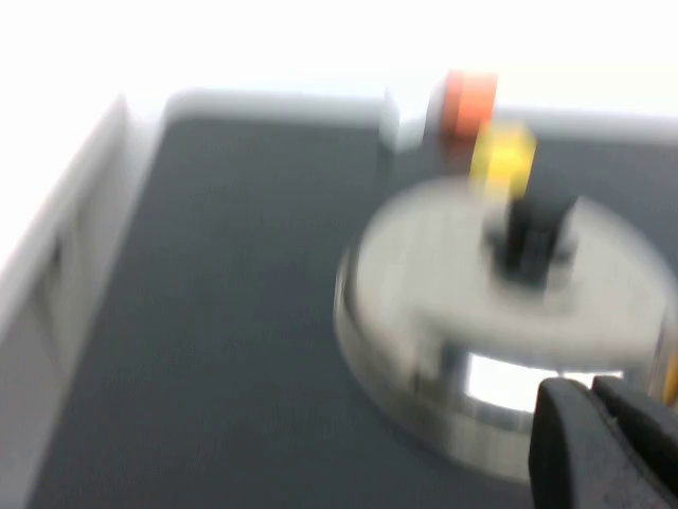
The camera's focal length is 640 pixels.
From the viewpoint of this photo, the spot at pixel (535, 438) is 11.2 centimeters away.
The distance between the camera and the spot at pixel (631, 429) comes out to 9.2 centimeters.
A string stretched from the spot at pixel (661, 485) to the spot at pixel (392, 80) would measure 58.7 centimeters.
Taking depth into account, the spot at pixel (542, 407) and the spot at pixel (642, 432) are 1.9 centimeters apart.
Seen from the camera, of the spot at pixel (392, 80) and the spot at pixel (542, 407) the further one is the spot at pixel (392, 80).
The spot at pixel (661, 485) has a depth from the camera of 7.8 centimeters.
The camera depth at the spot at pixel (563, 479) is 9.2 centimeters.
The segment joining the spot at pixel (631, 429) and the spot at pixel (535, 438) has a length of 2.3 centimeters.
